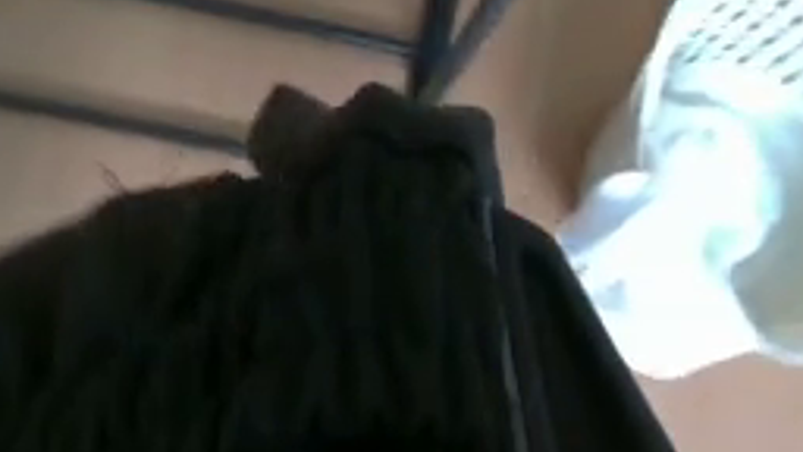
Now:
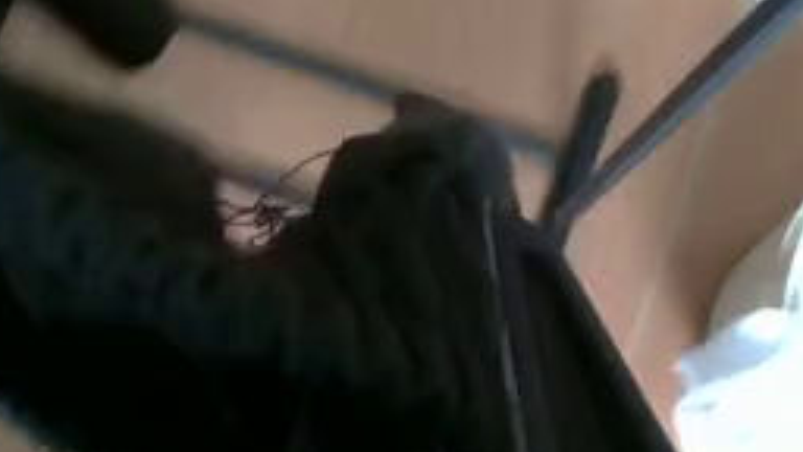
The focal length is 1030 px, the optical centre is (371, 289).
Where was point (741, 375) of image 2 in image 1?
[609, 236]
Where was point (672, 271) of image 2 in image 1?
[538, 150]
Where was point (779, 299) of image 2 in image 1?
[633, 161]
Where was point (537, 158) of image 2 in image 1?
[395, 58]
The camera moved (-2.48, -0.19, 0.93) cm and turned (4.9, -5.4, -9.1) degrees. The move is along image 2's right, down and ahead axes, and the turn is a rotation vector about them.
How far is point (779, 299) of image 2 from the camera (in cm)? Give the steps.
Same point in image 1: (633, 161)
Lens distortion: small
With the camera's turn undone = (633, 161) rotated by (-4.9, 5.4, 9.1) degrees = (748, 299)
Parallax in x = 748 − 779 = -31 px
Pixels from centre = 748 − 371 = 377 px
Depth = (focal length × move right − pixels from centre × move ahead) / parallax = (1030 × (-2.48) − 377 × 0.93) / (-31) = (-2554.4 − 350.61) / (-31) = -2905.01 / (-31) = 93.7 cm
